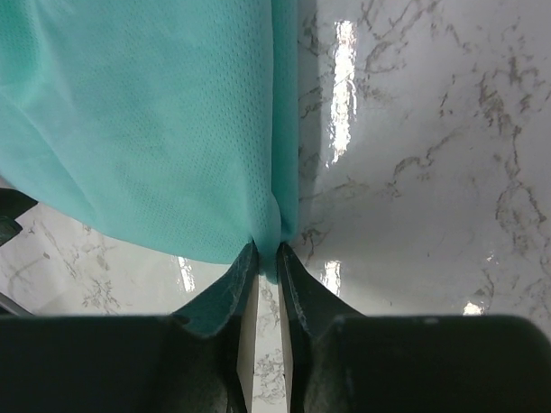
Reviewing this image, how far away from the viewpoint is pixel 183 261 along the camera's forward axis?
7.72 inches

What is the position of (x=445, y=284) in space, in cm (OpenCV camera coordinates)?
(5.8, 2.6, 12.0)

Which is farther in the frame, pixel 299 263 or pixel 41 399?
pixel 299 263

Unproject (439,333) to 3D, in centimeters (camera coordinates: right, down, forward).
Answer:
(1.5, 1.2, 3.3)

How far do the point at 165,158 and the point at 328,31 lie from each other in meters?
0.078

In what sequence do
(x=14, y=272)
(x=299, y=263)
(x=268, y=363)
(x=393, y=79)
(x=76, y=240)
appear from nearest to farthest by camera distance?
(x=393, y=79), (x=299, y=263), (x=268, y=363), (x=76, y=240), (x=14, y=272)

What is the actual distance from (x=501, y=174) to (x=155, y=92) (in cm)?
11.5

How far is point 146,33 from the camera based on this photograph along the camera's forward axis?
0.384 ft

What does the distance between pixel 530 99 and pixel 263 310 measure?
0.141 metres

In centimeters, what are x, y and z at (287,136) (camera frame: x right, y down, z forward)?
(0.4, -2.3, 11.7)

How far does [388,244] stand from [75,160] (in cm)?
14.4

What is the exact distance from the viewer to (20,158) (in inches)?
7.68

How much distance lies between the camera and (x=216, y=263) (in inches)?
6.56

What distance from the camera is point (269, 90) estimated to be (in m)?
0.106

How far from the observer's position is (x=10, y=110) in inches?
7.00

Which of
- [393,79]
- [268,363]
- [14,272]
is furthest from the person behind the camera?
[14,272]

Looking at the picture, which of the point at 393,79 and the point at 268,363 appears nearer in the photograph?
the point at 393,79

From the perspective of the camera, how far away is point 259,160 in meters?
0.116

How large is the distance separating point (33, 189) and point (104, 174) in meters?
0.079

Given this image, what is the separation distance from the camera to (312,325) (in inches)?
2.75

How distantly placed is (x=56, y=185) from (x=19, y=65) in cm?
6.4

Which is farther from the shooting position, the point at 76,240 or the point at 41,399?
the point at 76,240

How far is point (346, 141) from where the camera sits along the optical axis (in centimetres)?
11.4
